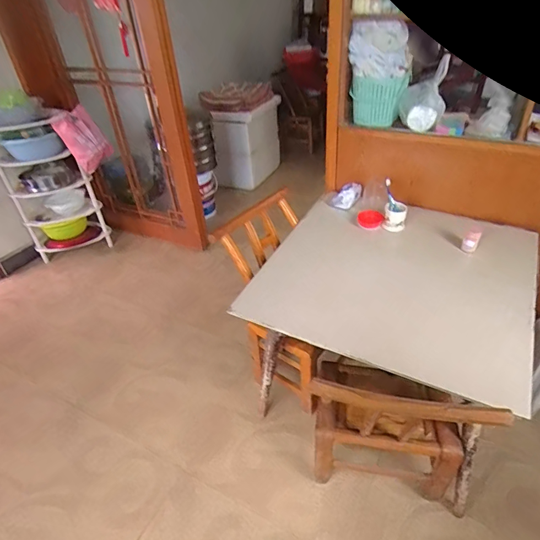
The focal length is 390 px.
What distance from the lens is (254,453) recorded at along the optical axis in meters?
1.40

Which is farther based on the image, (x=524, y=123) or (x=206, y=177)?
(x=206, y=177)

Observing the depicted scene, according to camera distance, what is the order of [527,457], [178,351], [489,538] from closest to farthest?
1. [489,538]
2. [527,457]
3. [178,351]

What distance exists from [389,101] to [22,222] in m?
1.99

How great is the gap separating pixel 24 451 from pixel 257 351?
0.92m

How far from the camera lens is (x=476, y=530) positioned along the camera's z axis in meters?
1.18

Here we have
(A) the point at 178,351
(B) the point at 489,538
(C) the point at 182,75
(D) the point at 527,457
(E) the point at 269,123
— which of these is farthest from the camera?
(E) the point at 269,123

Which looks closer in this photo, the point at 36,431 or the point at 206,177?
the point at 36,431

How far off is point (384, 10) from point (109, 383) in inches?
66.83

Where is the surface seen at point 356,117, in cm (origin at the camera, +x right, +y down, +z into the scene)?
(30.6, -54.0, 139.3)

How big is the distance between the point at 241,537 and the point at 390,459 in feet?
1.71

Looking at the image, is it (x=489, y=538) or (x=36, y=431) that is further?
(x=36, y=431)

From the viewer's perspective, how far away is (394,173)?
1440mm

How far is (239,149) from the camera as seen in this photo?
2520 millimetres

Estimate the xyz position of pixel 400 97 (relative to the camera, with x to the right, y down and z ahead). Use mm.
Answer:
(440, -583, 1325)

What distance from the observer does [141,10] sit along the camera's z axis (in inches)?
55.06

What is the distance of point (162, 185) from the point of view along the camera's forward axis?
2552mm

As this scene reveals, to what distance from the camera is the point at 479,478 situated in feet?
4.24

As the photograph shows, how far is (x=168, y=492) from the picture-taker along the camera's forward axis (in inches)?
52.31

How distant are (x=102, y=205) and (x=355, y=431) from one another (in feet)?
6.40

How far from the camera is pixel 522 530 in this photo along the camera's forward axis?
117.8 cm

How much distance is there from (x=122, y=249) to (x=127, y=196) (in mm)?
371

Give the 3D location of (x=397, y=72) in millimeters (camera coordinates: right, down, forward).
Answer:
(416, -646, 1284)
